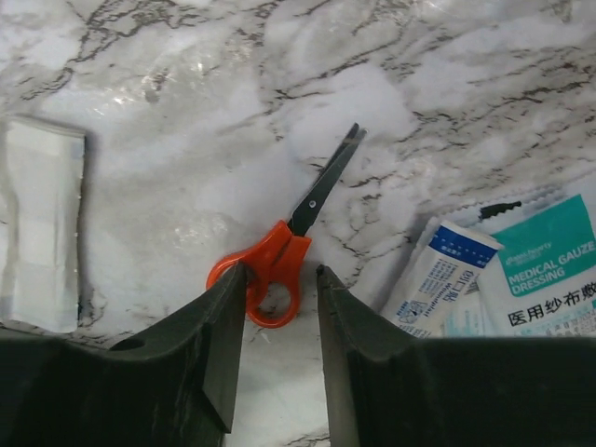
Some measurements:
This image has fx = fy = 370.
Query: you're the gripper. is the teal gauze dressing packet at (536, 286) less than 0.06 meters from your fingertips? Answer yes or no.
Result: no
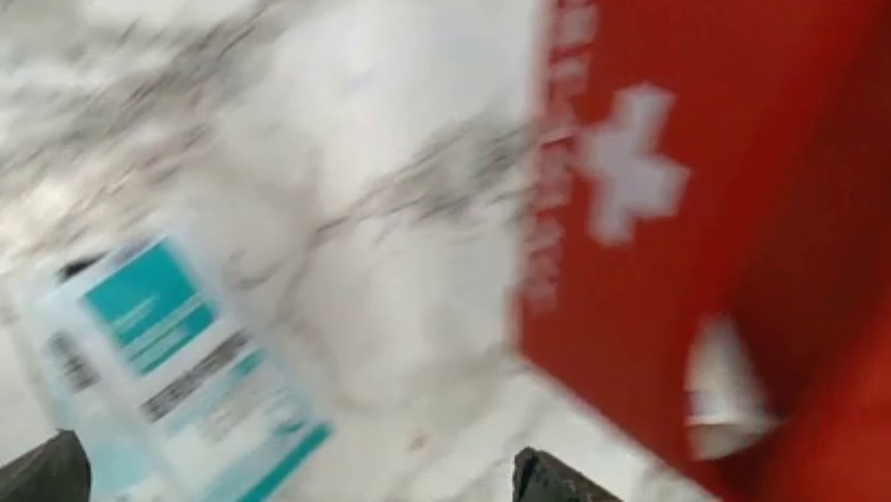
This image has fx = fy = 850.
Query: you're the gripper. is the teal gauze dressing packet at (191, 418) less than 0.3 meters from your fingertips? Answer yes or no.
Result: yes
